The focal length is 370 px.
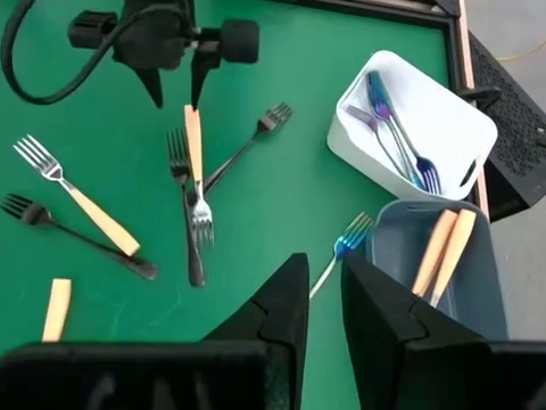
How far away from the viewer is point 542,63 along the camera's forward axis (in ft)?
5.801

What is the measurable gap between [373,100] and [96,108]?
0.385 meters

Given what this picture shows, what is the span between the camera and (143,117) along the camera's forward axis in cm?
50.9

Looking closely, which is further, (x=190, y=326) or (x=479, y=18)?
(x=479, y=18)

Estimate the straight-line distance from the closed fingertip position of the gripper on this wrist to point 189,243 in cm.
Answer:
37.5

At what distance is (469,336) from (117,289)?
442 mm

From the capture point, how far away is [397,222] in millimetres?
473

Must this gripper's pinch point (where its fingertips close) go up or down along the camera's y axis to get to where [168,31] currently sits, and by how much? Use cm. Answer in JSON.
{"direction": "up", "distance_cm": 16.7}

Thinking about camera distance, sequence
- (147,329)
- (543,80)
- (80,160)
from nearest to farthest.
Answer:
(147,329) → (80,160) → (543,80)

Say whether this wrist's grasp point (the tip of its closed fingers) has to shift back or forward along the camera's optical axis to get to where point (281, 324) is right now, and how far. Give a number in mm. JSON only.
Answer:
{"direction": "back", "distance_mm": 46}

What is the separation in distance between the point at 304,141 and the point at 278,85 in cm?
9.8

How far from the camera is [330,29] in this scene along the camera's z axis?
0.596 meters

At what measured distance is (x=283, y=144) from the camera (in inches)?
20.52

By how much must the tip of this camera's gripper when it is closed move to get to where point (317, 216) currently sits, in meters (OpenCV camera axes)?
(0.046, -0.003, 0.385)

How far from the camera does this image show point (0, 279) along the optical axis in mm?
427

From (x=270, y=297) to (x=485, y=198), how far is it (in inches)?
21.41

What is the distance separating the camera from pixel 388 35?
607 millimetres

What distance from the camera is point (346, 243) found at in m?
0.483

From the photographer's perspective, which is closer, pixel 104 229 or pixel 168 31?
pixel 168 31

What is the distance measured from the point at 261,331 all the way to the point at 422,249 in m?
0.473

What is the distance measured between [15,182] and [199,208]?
22.7 centimetres

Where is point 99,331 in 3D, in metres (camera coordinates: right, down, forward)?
(-0.197, 0.144, 0.421)

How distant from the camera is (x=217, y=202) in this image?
484 millimetres

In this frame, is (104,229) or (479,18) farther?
(479,18)

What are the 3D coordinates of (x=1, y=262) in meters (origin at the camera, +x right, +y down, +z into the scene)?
(-0.314, 0.067, 0.433)

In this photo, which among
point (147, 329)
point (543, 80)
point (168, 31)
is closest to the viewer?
point (168, 31)

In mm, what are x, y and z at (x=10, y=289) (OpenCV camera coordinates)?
(-298, 96, 424)
